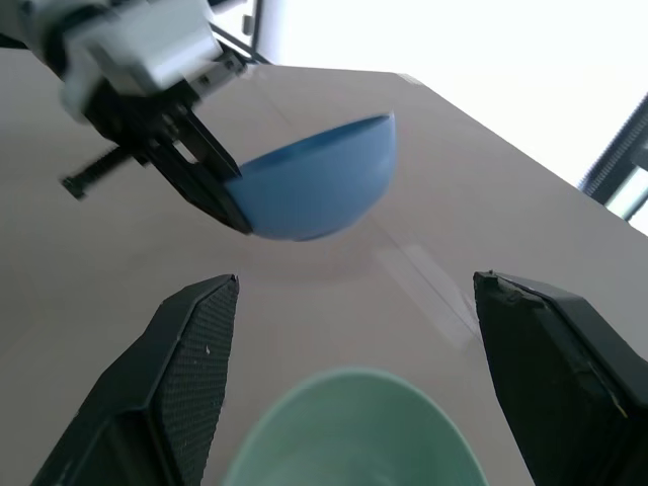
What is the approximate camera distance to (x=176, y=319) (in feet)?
0.237

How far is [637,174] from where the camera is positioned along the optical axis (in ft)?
2.721

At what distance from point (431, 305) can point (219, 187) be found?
0.220 meters

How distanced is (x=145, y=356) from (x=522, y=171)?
71.1cm

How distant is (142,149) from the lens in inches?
8.64

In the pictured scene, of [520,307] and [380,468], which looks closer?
[520,307]

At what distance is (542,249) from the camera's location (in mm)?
481

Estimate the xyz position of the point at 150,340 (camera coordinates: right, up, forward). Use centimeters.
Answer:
(-2.9, -1.7, 6.7)

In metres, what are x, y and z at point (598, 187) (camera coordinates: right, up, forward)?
(0.622, 0.122, 0.877)

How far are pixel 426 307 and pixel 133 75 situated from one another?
0.931 ft

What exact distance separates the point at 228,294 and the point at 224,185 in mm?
144

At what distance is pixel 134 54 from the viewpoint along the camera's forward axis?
0.157m

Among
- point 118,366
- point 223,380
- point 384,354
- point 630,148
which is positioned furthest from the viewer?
point 630,148

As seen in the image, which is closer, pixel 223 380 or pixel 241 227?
pixel 223 380

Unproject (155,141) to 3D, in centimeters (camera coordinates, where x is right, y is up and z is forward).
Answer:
(-8.7, 5.4, 21.2)

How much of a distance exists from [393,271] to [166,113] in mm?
245

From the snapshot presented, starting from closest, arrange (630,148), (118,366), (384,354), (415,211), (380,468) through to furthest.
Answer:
(118,366)
(380,468)
(384,354)
(415,211)
(630,148)

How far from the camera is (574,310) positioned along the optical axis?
71 mm

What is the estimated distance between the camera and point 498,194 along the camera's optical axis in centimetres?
56.4

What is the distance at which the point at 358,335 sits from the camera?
308mm

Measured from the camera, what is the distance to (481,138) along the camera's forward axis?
0.722 metres

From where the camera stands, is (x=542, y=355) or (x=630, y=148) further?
(x=630, y=148)

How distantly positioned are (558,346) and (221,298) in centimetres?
6.6
